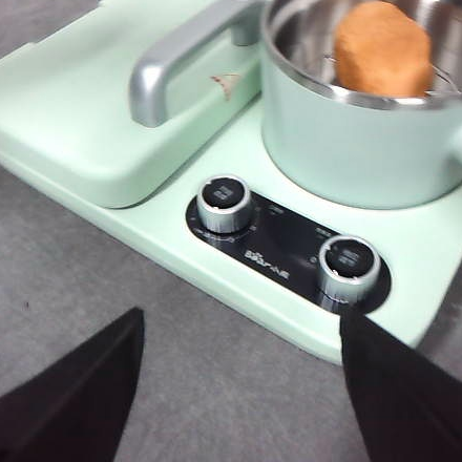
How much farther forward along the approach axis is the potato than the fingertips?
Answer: About 7.4 inches
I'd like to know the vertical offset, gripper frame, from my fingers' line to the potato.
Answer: Up: 2.4 inches
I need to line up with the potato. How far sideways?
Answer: Right: 3.3 inches
